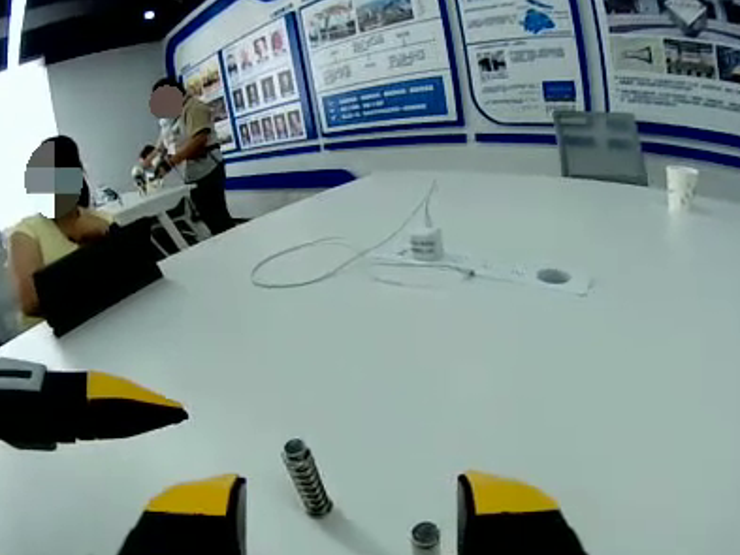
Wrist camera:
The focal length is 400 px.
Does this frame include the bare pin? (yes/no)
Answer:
yes
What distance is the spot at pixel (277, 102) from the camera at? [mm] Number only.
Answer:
3064
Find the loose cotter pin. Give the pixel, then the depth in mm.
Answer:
not in this picture
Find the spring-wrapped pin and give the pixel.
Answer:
(304, 476)
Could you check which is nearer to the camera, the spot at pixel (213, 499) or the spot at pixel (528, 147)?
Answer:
spot at pixel (213, 499)
